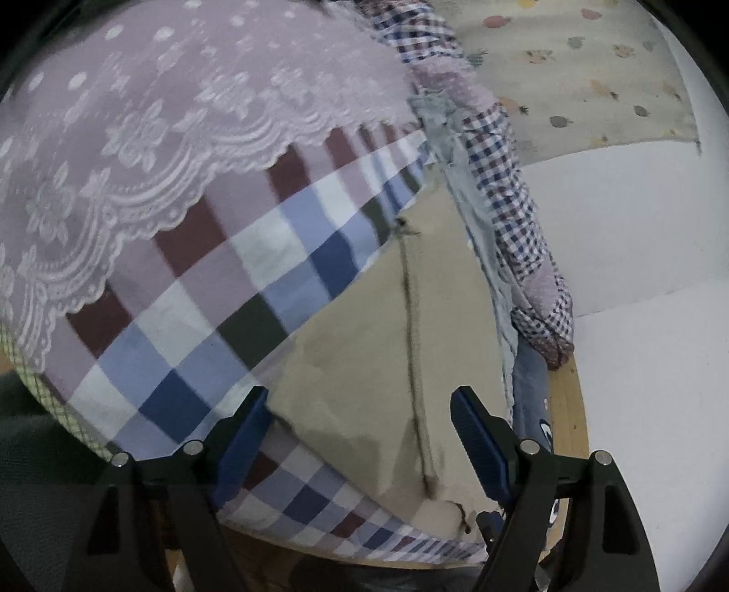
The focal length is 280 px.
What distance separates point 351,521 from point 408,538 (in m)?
0.098

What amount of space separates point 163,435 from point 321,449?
0.260 feet

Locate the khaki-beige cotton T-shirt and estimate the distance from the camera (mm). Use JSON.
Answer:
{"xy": [365, 364], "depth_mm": 147}

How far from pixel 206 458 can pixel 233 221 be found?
0.081 metres

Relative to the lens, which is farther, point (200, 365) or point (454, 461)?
point (454, 461)

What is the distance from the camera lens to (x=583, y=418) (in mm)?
984

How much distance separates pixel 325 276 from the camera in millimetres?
120

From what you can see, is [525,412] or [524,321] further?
[524,321]

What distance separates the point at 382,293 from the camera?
15.0cm

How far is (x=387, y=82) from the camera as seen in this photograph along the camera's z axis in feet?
1.095

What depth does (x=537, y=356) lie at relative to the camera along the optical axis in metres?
1.166

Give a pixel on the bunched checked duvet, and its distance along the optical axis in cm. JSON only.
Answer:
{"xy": [510, 191], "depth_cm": 77.8}

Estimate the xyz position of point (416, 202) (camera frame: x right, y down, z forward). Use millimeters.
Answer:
(48, -93, 216)

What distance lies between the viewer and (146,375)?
81mm

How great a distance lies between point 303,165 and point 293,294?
59 millimetres

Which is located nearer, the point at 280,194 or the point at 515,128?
the point at 280,194

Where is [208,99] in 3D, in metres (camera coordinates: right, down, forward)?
(-0.058, -0.083, 0.071)

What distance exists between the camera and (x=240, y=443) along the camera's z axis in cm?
8.1

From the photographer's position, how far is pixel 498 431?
0.080 m
